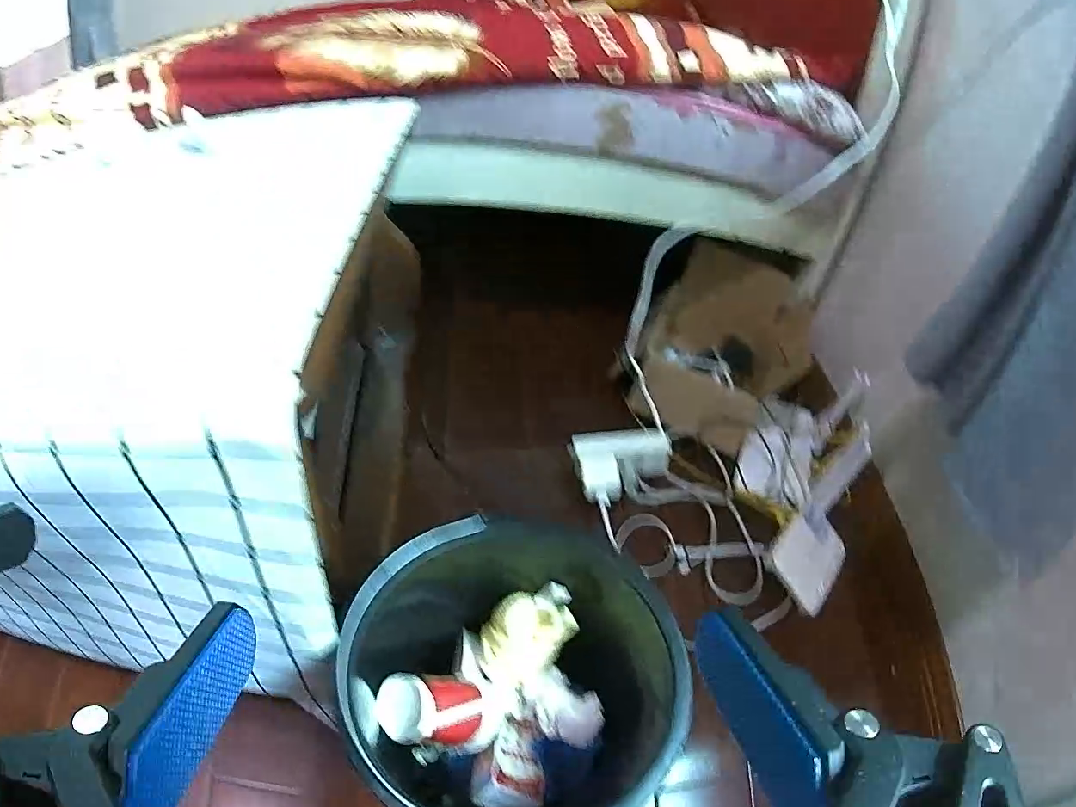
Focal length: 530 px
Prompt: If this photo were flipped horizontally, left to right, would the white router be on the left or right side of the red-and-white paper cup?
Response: left

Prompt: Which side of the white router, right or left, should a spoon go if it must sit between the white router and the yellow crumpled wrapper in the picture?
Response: left

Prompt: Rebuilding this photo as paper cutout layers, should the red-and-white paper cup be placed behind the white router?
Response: no

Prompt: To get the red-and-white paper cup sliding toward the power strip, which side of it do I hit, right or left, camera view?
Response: left

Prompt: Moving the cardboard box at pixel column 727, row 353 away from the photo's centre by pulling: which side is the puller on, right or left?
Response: right

